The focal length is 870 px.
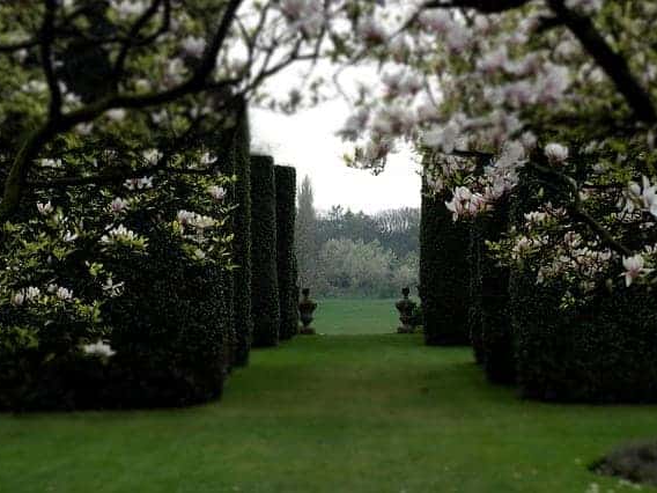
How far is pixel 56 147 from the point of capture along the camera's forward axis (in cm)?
954

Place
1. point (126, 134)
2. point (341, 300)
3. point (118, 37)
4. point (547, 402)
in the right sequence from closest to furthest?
point (118, 37), point (126, 134), point (547, 402), point (341, 300)

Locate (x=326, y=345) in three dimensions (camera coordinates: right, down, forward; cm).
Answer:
(-5, 259, 2270)

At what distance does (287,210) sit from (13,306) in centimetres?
1676

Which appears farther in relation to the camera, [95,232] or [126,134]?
[95,232]

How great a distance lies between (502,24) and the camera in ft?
15.9

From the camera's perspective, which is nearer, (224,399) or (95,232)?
(95,232)

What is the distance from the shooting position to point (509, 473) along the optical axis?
8.05 metres

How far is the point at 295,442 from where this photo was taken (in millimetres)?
9667

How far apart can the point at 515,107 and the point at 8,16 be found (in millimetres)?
2865

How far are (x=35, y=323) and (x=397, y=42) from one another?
8363 millimetres

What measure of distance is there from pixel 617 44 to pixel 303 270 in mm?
45649

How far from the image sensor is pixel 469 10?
16.1 feet

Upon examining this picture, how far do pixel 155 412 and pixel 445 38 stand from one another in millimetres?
8384

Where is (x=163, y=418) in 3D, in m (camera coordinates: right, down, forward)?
(-2.16, 2.26, 11.38)

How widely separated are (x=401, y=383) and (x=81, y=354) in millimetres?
5615

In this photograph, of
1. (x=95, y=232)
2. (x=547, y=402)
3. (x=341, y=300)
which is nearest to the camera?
(x=95, y=232)

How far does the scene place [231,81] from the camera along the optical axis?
14.7 feet

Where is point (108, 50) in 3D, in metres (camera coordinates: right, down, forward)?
(-1.25, -1.11, 4.91)

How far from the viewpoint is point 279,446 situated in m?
9.47

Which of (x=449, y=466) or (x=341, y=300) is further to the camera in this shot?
(x=341, y=300)

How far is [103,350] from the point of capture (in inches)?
282

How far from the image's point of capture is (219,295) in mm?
13676
